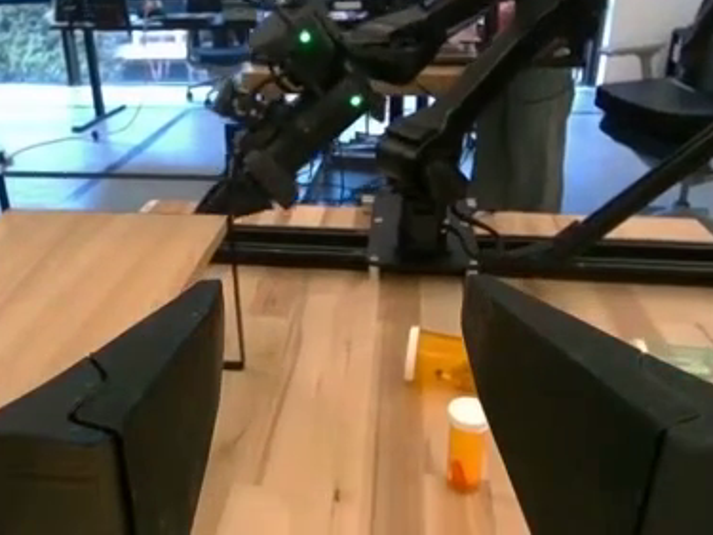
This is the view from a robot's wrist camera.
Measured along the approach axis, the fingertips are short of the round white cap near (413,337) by 35.3 centimeters.
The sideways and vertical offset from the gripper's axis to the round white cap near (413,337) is 9.6 centimeters to the right and 23.3 centimeters down.
